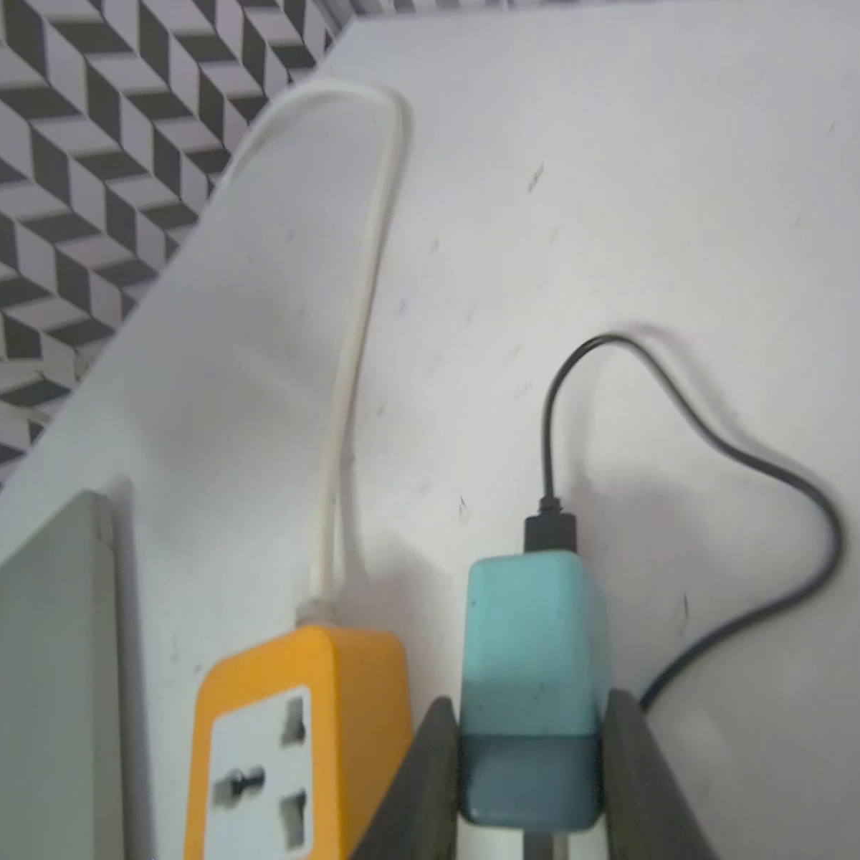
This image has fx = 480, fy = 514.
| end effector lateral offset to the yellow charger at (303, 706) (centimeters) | left: 5 |
